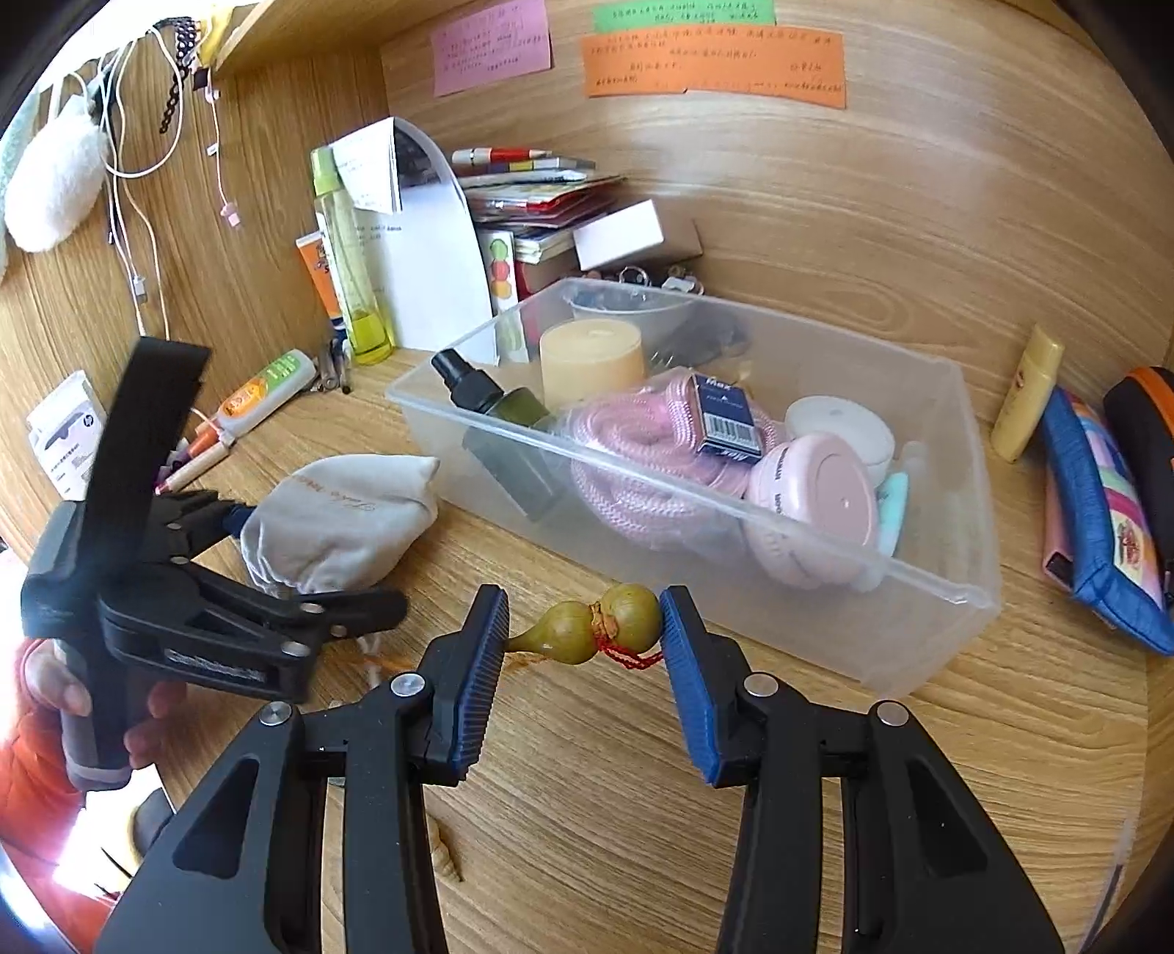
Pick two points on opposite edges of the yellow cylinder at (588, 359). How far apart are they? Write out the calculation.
Real size ≈ 5.2 cm
Opposite edges: (541, 372), (642, 345)
Apparent size = √((642 − 541)² + (372 − 345)²) = 105 px
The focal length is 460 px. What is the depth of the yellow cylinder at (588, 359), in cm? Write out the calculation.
Depth = focal length × real size ÷ apparent size = 460 × 5.2 ÷ 105 = 22.8 cm
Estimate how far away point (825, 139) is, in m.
0.210
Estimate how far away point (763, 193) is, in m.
0.265
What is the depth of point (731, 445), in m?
0.171
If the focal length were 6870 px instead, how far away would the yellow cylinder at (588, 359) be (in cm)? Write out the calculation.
Depth = focal length × real size ÷ apparent size = 6870 × 5.2 ÷ 105 = 340.2 cm
